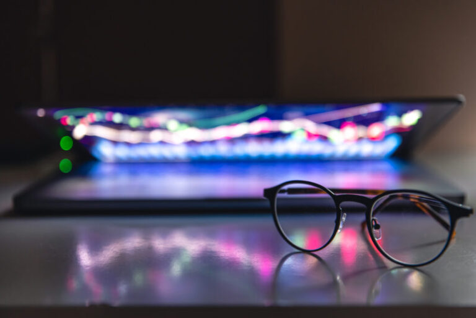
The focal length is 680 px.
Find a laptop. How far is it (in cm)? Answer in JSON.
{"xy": [230, 151], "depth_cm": 61.9}
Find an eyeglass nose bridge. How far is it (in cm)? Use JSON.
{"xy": [353, 199], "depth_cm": 41.7}
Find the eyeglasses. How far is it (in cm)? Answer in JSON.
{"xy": [385, 220], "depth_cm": 47.2}
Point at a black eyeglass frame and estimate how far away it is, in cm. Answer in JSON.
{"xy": [369, 210], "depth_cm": 41.1}
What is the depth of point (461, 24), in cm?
73.5
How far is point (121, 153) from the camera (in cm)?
62.8
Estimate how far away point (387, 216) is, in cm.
47.9
